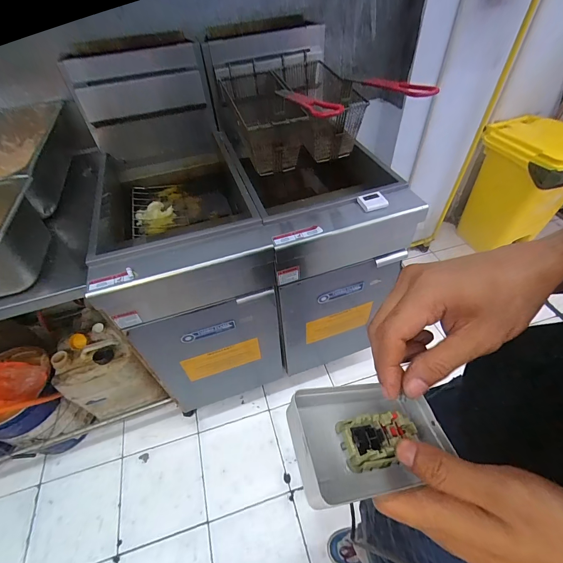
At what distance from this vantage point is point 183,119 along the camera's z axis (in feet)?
3.381

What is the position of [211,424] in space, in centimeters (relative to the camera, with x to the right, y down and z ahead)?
(-28.7, 58.8, 125.5)

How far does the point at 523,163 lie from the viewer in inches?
66.50

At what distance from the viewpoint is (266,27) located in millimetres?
939

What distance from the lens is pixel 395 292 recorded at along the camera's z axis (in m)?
0.211

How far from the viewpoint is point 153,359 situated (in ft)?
2.738

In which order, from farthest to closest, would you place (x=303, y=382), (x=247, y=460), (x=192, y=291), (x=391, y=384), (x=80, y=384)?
(x=303, y=382)
(x=247, y=460)
(x=80, y=384)
(x=192, y=291)
(x=391, y=384)

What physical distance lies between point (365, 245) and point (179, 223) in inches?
23.01

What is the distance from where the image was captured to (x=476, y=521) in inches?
6.02

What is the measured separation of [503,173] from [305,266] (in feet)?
5.155

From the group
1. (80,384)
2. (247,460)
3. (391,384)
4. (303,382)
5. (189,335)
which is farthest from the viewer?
(303,382)

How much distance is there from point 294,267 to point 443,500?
2.039 feet

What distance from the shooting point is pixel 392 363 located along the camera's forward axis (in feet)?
0.617

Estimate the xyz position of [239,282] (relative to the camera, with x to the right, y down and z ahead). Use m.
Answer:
(-0.101, 0.002, 0.736)

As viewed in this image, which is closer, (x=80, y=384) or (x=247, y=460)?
(x=80, y=384)

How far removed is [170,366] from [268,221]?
20.38 inches

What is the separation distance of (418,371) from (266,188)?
1.140 m

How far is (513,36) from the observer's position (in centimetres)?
113.7

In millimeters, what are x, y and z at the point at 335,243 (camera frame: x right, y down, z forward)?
(132, -94, 744)

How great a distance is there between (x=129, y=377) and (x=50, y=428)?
0.384 m

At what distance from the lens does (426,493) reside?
0.173m

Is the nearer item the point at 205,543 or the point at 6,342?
the point at 205,543

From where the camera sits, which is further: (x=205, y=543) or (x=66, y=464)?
(x=66, y=464)
